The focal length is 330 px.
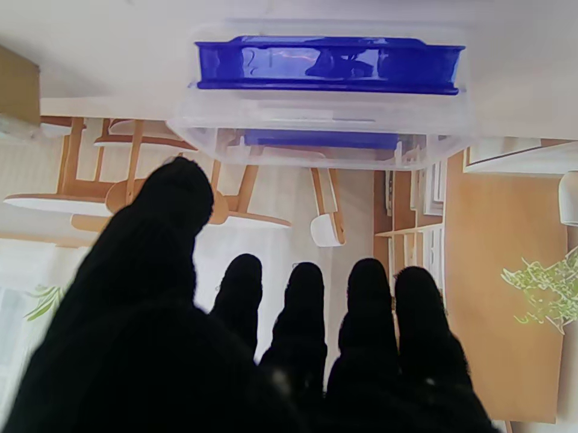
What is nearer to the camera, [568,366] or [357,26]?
[357,26]

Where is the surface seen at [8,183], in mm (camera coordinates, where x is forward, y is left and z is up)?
(488, 428, 50)

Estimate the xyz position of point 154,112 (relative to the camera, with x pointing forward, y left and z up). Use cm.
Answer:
(36.5, 15.2, 11.7)

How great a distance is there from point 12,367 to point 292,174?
0.48m

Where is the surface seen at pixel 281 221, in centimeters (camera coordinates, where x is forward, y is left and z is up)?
(48.7, 1.1, -0.6)

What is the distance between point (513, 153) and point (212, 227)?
43.0 centimetres

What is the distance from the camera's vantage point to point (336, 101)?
0.657ft

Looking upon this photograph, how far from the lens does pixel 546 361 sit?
466mm

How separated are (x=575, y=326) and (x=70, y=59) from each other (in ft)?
2.17

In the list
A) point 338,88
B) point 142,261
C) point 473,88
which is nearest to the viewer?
point 142,261

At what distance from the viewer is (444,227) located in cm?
50.3

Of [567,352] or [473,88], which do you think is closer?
[473,88]

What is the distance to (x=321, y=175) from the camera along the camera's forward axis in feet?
1.69

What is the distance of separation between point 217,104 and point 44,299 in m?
0.44

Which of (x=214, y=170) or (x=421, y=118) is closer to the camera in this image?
(x=421, y=118)

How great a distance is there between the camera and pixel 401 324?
0.10 m

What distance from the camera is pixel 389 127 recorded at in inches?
7.99

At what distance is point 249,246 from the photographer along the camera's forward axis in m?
0.48

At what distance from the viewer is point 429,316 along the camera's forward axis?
0.10m

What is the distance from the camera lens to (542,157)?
439 mm

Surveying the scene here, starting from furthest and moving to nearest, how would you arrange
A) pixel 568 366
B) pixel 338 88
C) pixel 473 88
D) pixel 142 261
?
pixel 568 366 > pixel 473 88 > pixel 338 88 > pixel 142 261

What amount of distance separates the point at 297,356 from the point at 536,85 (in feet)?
0.98

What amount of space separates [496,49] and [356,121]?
0.367ft
